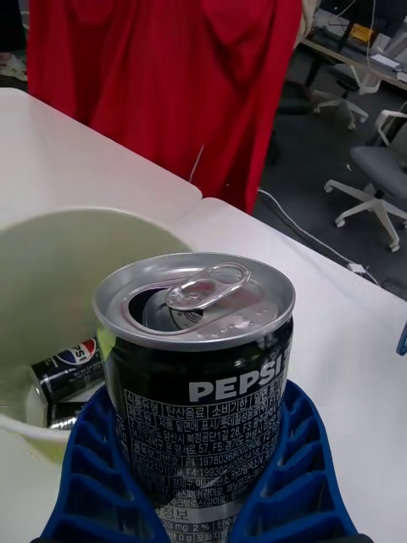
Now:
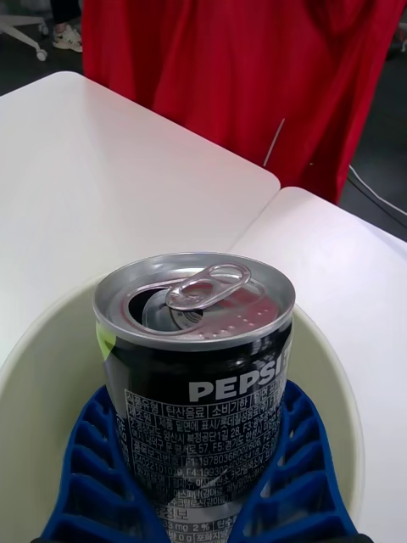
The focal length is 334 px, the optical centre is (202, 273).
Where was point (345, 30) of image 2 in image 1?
[246, 78]
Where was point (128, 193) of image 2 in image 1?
[64, 193]
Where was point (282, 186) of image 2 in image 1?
[204, 196]
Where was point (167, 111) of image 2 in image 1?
[105, 130]
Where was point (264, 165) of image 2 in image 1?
[189, 180]
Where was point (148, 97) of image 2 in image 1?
[88, 117]
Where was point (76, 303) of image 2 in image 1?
[14, 229]
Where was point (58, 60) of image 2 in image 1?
[0, 85]
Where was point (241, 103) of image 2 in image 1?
[168, 127]
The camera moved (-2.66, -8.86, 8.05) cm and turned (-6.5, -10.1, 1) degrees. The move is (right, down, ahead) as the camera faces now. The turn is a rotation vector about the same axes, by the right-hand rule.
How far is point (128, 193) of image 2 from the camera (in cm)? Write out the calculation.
Same point in image 1: (64, 193)
Lens distortion: small
With the camera's turn undone = (64, 193) rotated by (6.5, 10.1, -1) degrees = (124, 159)
Shift in y = 159 - 193 = -34 px
Pixels from centre = 159 - 273 = -114 px
Depth = (focal length * move down - pixels from centre * move ahead) / shift = (334 * (-8.86) - (-114) * 8.05) / (-34) = (-2959.24 - (-917.7)) / (-34) = -2041.54 / (-34) = 60.0 cm
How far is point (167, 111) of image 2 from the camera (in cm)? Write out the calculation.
Same point in image 1: (105, 130)
Lens distortion: small
With the camera's turn undone = (105, 130) rotated by (6.5, 10.1, -1) degrees = (160, 90)
Shift in y = 90 - 111 = -21 px
Pixels from centre = 90 - 273 = -183 px
Depth = (focal length * move down - pixels from centre * move ahead) / shift = (334 * (-8.86) - (-183) * 8.05) / (-21) = (-2959.24 - (-1473.15)) / (-21) = -1486.09 / (-21) = 70.8 cm
